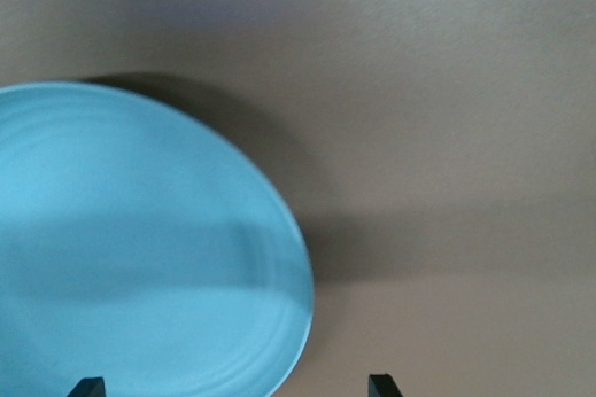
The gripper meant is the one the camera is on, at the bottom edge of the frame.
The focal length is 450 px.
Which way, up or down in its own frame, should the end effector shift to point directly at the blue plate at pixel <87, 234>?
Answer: Up.
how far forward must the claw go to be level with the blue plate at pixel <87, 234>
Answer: Approx. 0.065m.
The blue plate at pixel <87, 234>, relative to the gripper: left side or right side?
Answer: Left.
